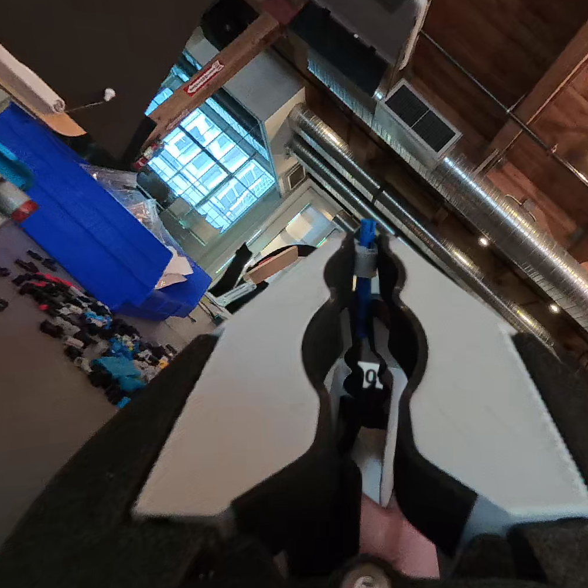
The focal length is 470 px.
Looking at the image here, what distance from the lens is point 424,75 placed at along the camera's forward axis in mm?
4198

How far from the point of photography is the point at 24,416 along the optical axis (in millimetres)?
296

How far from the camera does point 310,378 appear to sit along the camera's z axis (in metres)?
0.088

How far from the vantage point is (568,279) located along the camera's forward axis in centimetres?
356.9

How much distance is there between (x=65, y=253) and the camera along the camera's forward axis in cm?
62.6

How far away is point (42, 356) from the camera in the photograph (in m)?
0.378

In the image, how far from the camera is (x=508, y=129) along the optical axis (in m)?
3.407

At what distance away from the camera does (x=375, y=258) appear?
0.134 m
